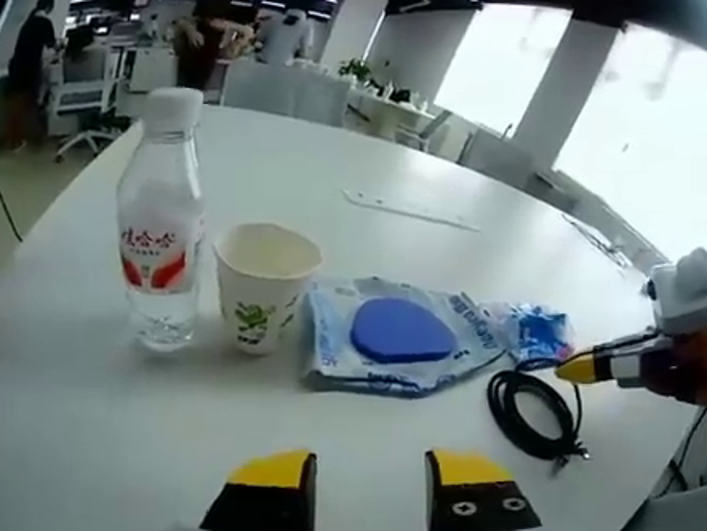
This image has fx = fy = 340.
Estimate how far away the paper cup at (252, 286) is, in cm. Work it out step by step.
Real span ~ 8.9 cm
Opposite edges: (230, 337), (279, 227)
Apparent span = sqrt((279 - 230)**2 + (337 - 227)**2) = 120 px
Depth = focal length * real span / apparent span = 340 * 8.9 / 120 = 25.2 cm
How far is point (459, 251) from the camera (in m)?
0.541
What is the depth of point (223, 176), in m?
0.458
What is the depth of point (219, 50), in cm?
164.6
